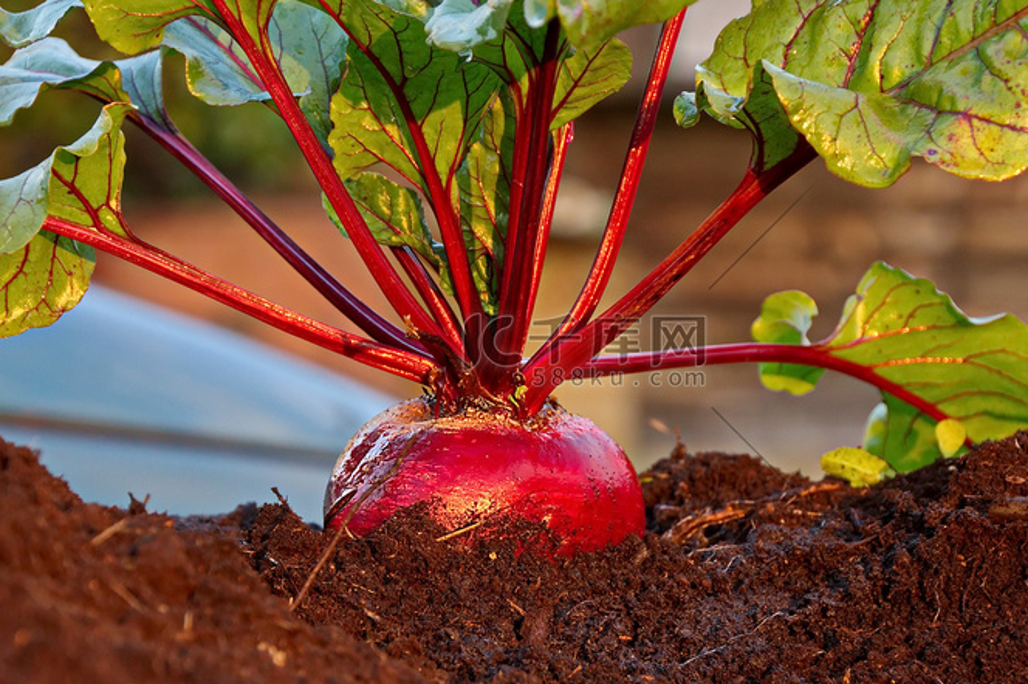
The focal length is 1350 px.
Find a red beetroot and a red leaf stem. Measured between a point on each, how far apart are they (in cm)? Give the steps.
Red beetroot: pixel (488, 475), depth ≈ 31.9 cm
Red leaf stem: pixel (251, 304), depth ≈ 33.0 cm
Gap across the image ≈ 7.1 cm
Depth gap = 33.0 - 31.9 = 1.1 cm
Total distance = √(gap across the image² + depth gap²) = √(7.1² + 1.1²) = 7.2 cm
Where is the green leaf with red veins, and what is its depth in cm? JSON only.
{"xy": [940, 369], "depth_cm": 38.5}
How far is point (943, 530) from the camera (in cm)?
31.0
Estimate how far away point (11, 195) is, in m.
0.299
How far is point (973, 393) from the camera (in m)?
0.387
